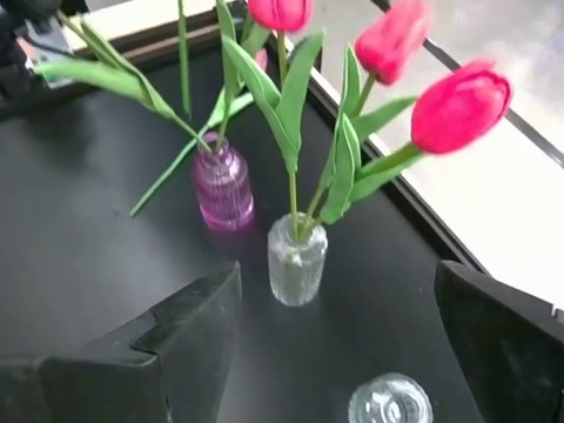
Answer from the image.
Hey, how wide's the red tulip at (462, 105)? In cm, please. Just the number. 2.8
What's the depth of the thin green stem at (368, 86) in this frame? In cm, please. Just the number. 21.9
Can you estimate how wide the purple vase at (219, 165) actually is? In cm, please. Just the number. 5.7
